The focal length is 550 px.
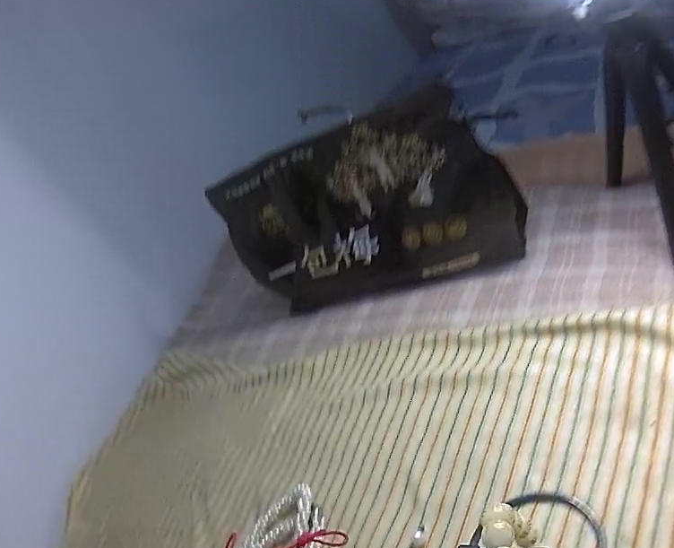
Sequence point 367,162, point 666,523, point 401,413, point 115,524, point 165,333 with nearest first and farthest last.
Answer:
point 666,523
point 401,413
point 367,162
point 115,524
point 165,333

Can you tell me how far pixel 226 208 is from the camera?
480 millimetres

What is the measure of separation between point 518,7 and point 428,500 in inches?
39.44

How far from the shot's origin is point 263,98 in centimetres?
82.1

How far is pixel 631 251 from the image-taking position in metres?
0.351

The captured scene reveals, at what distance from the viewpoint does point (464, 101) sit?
31.04 inches

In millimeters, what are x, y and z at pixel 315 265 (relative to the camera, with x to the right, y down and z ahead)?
(-18, -7, 474)

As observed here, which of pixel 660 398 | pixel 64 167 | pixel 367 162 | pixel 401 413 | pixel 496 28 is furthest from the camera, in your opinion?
pixel 496 28

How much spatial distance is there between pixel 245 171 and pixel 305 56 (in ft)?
1.748

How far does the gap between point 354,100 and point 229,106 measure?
29.7cm

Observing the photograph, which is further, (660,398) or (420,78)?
(420,78)

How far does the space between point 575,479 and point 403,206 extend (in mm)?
243

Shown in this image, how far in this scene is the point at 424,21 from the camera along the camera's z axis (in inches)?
43.09

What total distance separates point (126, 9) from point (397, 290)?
0.538 metres

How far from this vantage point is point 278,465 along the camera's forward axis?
0.378 meters

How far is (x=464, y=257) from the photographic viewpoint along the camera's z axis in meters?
0.418

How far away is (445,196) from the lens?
399 mm

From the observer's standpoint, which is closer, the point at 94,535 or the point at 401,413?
the point at 401,413

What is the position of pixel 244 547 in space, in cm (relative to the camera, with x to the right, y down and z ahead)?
(-6.9, 17.3, 33.1)

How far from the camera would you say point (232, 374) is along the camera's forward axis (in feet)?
1.641

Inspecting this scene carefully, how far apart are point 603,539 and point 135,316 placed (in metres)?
0.556

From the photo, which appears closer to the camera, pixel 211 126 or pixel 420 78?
pixel 211 126

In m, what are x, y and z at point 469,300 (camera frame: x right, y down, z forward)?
(0.098, 0.019, 0.403)
